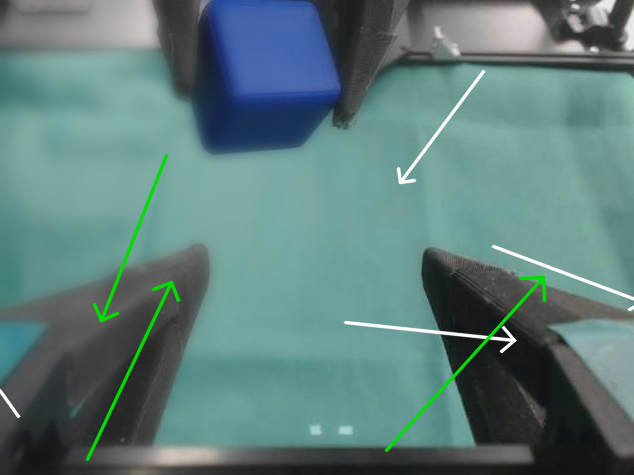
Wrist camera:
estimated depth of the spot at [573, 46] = 70 cm
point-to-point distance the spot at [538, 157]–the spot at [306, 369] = 30 cm
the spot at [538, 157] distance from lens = 59 cm
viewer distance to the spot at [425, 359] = 46 cm
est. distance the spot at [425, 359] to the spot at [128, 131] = 35 cm
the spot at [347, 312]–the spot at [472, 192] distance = 17 cm
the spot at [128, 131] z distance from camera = 60 cm
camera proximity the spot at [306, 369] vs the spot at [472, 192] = The spot at [306, 369]
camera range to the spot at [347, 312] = 48 cm
